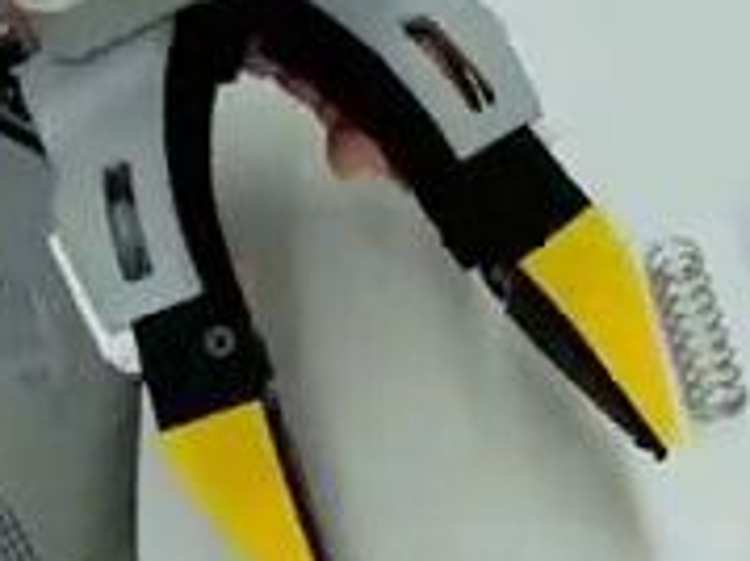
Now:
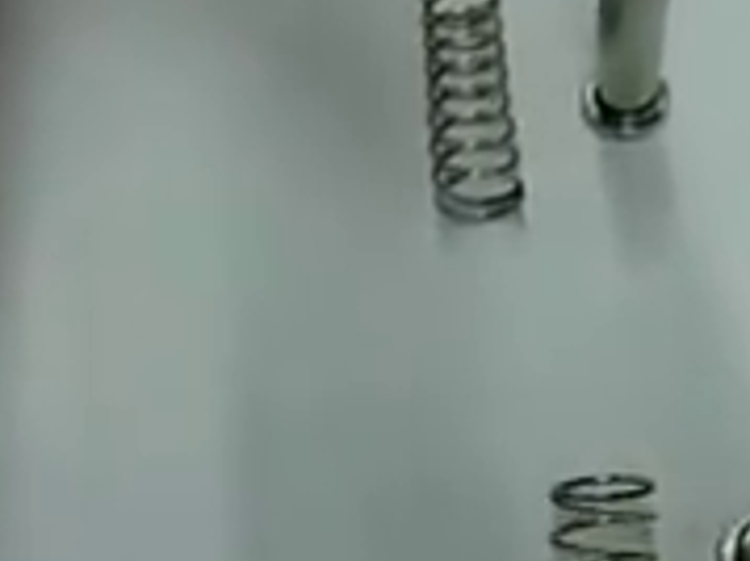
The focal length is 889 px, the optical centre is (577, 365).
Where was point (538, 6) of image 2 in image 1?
[724, 262]
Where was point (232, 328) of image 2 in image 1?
[551, 504]
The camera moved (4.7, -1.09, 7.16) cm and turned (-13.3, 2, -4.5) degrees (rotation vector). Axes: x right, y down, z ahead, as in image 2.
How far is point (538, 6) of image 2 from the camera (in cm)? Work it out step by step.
In image 1: (724, 262)
Lens distortion: too large to triangulate
Depth ≈ 17.4 cm
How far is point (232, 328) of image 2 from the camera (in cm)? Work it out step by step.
In image 1: (551, 504)
Lens distortion: too large to triangulate
Depth ≈ 15.1 cm
